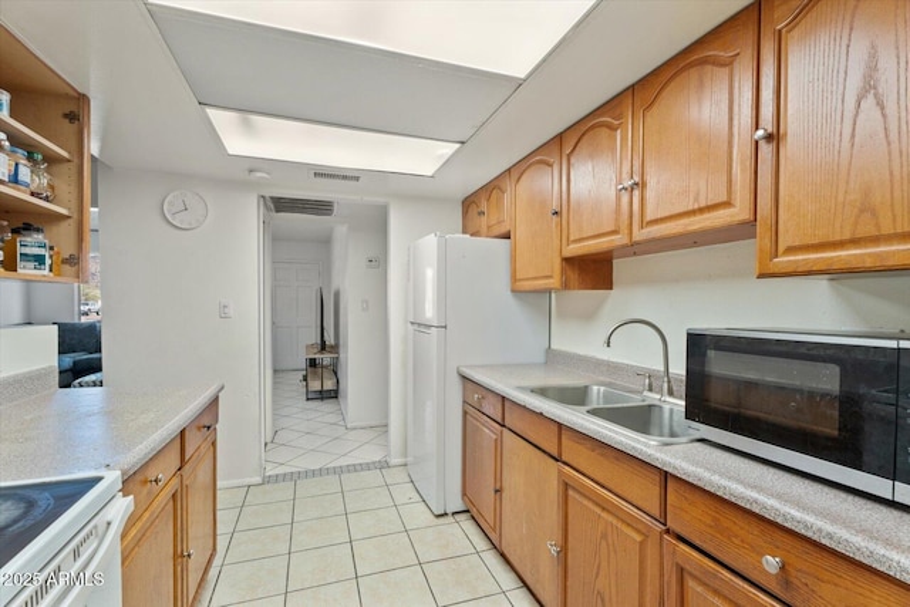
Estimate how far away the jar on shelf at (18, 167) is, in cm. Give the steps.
Opposite edges: (20, 147), (20, 186)
Actual size ≈ 12.3 cm
Apparent size = 186 - 147 = 39 px
Focal length ≈ 410 px
Depth = focal length * actual size / apparent size = 410 * 12.3 / 39 = 129.3 cm
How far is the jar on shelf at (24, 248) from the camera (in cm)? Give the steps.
Opposite edges: (27, 223), (27, 273)
Actual size ≈ 16.7 cm
Apparent size = 273 - 223 = 50 px
Depth = focal length * actual size / apparent size = 410 * 16.7 / 50 = 136.9 cm
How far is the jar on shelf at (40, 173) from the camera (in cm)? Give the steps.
Opposite edges: (39, 152), (42, 199)
Actual size ≈ 16.2 cm
Apparent size = sqrt((42 - 39)^2 + (199 - 152)^2) = 47 px
Depth = focal length * actual size / apparent size = 410 * 16.2 / 47 = 141.3 cm
